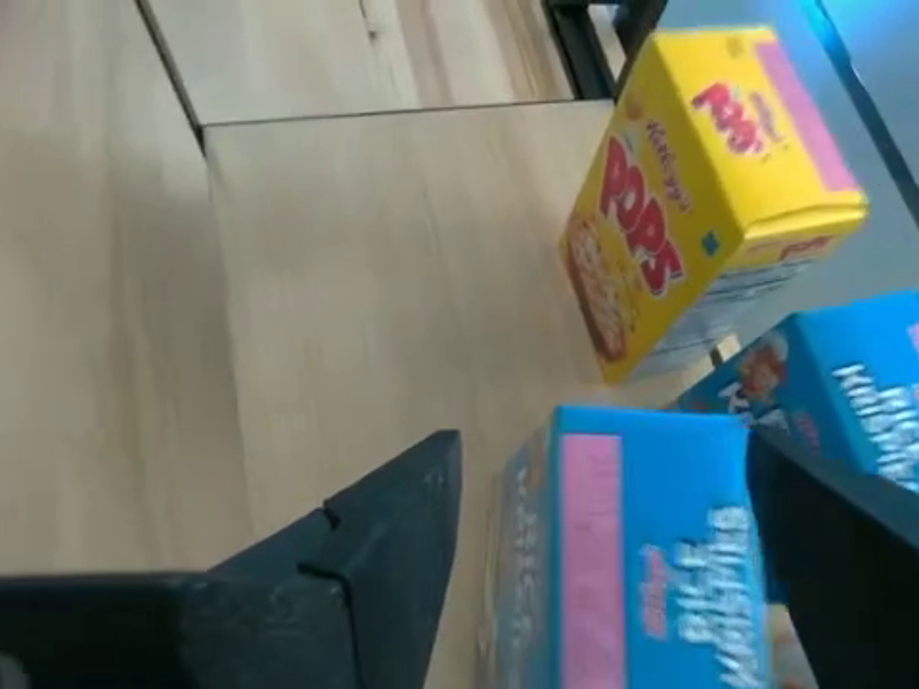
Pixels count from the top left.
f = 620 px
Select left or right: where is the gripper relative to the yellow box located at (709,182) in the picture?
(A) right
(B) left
B
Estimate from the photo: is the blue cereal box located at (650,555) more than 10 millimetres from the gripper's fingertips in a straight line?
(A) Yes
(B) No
A
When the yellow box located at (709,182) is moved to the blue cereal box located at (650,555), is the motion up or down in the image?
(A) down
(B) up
A
